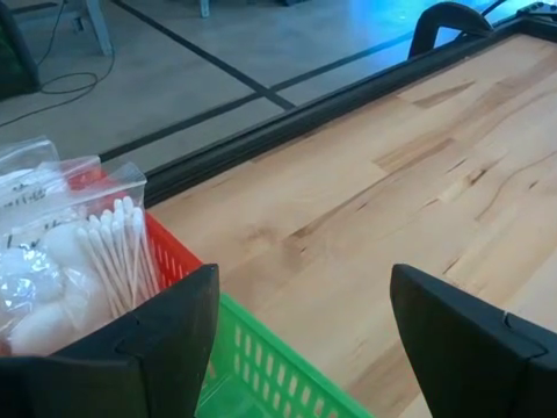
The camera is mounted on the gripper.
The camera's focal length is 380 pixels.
How far laterally do the gripper fingers have to travel to be aligned with the green basket seen at <263, 383> (centimetres)? -> 1.7 left
how far do the fingers have to go forward to get to the green basket seen at <263, 383>
Answer in centimetres. Just the number. -> 4.5
